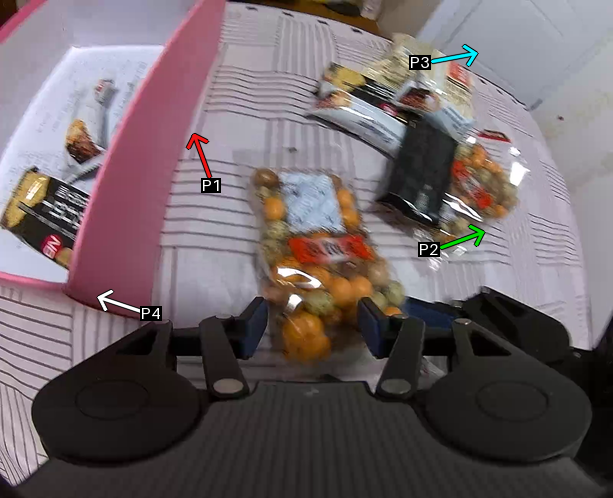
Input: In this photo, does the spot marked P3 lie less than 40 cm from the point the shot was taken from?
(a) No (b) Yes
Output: a
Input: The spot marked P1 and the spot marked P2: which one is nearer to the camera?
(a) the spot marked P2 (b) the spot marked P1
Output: b
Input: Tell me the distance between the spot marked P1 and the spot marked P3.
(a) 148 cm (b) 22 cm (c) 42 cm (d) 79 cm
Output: a
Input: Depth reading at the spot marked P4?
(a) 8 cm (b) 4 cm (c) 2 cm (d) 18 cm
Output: a
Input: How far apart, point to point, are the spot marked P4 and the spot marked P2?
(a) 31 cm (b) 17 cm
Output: a
